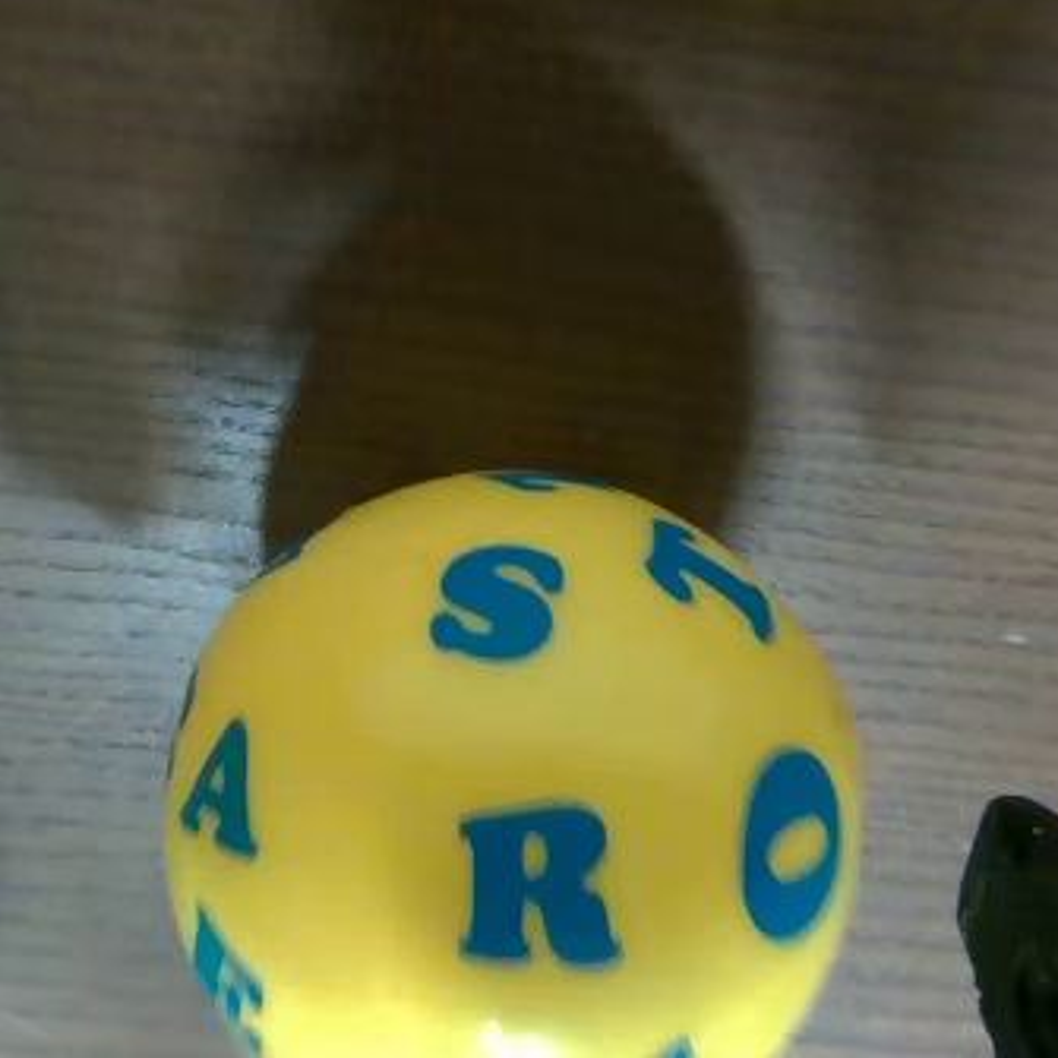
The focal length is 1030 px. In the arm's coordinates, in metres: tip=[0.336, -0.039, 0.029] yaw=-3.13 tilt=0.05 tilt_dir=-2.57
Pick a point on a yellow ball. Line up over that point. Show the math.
Yellow ball: at (510, 800)
Where the gripper would land: (437, 619)
Gap right in the picture ~ 0.004 m
Gap up in the picture ~ 0.021 m, ignoring height (the point only appears below the landing spot because of the viewpoint)
Picture right, in the arm's axes = (cos(yaw), sin(yaw)) = (cos(-3.13), sin(-3.13)) = (-1.000, -0.012)
Picture up, in the arm's axes = (-sin(yaw), cos(yaw)) = (0.012, -1.000)
Move = gap right * picture right + gap up * picture up = 0.004 * (-1.000, -0.012) + 0.021 * (0.012, -1.000) = (-0.004, -0.021) m
New position = tip + move = (0.336, -0.039) + (-0.004, -0.021) = (0.332, -0.060) m
Length of the move = sqrt((-0.004)**2 + (-0.021)**2) = 0.021 m
Lined up already (within 0.02 m)? 0.021 >= 0.02, so no
